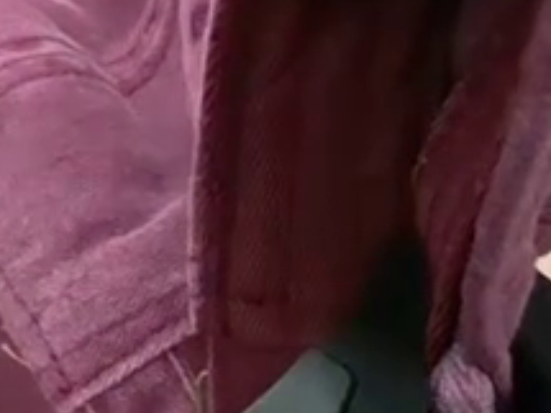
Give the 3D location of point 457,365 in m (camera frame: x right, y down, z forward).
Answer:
(0.017, 0.014, 0.076)

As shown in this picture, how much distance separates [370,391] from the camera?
0.223ft

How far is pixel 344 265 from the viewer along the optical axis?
0.11 m

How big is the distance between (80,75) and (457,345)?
108 mm

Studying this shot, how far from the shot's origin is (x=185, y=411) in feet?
0.45

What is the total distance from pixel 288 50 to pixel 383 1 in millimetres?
13

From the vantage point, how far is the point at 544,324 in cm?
7.9

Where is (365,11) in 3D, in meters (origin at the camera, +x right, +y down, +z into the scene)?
(0.011, -0.023, 0.097)

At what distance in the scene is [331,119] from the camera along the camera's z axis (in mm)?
101

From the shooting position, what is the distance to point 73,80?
0.16 meters

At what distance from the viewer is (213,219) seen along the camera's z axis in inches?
4.18

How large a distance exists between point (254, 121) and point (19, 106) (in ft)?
0.24

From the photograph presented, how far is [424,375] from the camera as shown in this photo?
0.231ft

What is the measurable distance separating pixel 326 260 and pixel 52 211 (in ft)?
0.21

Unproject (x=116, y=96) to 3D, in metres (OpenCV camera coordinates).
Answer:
(-0.030, -0.022, 0.165)

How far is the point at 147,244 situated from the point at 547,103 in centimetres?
9.1

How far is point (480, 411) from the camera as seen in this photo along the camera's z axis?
7.4 cm
